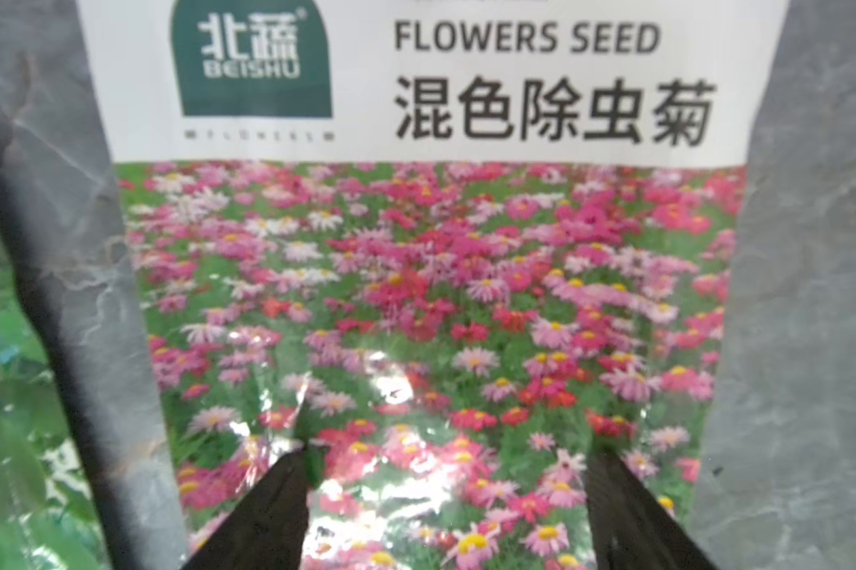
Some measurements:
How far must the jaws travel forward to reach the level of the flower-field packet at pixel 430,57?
1.5 cm along the approach axis.
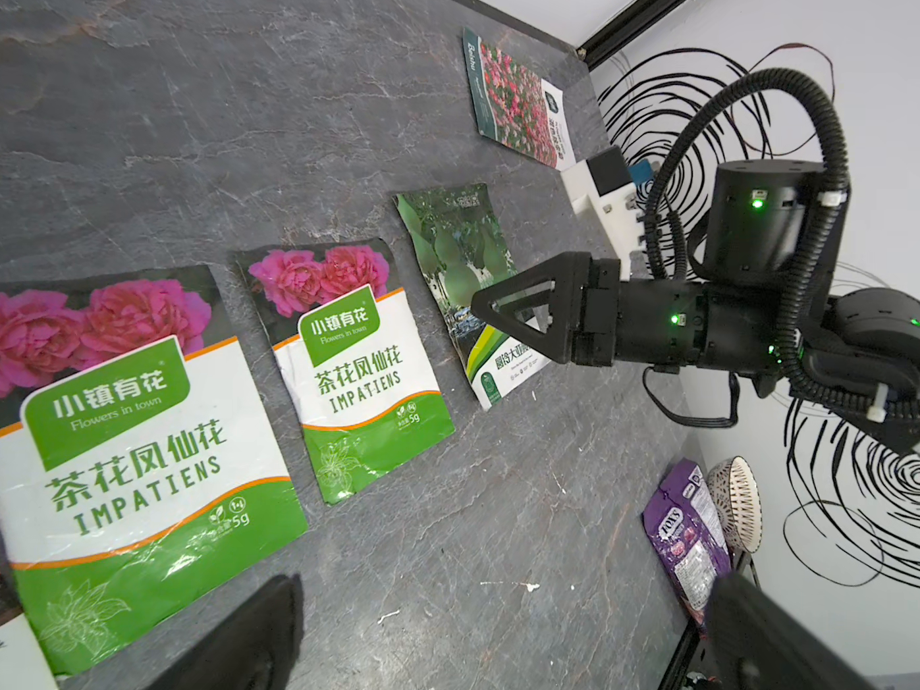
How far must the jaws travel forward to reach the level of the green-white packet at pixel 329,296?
20.4 cm along the approach axis.
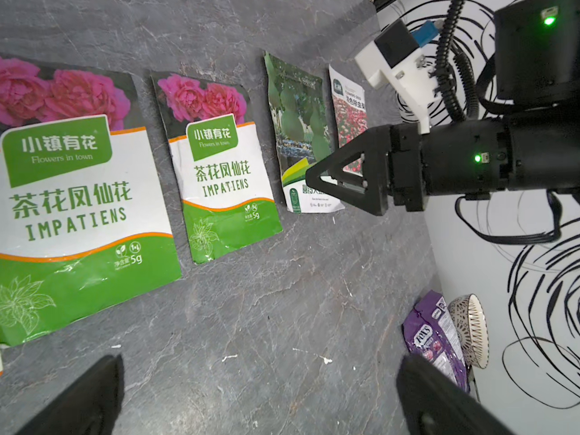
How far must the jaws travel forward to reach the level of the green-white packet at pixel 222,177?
18.0 cm along the approach axis.
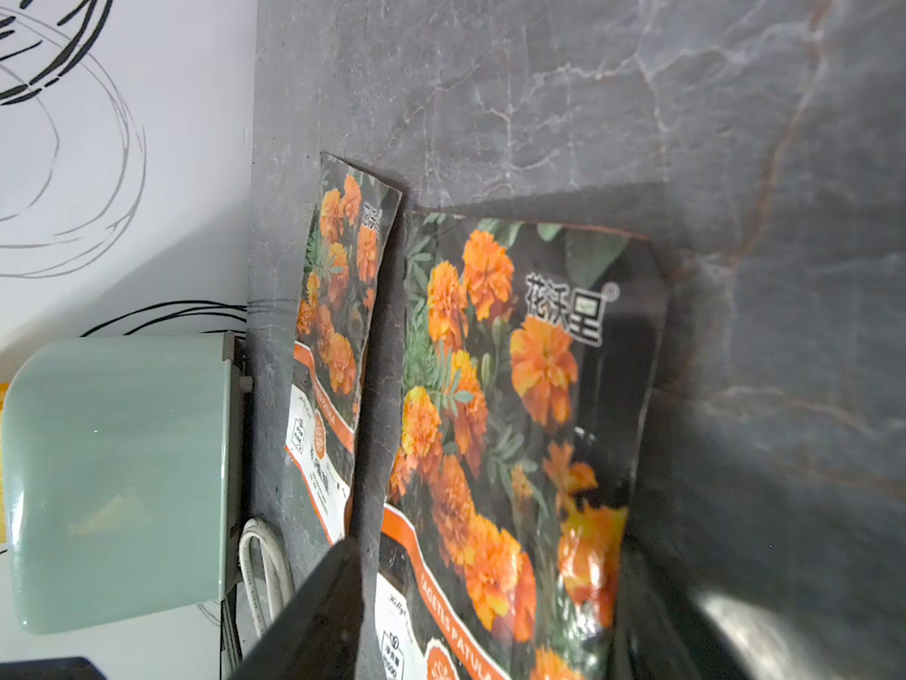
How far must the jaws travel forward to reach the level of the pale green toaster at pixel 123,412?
22.8 cm along the approach axis.
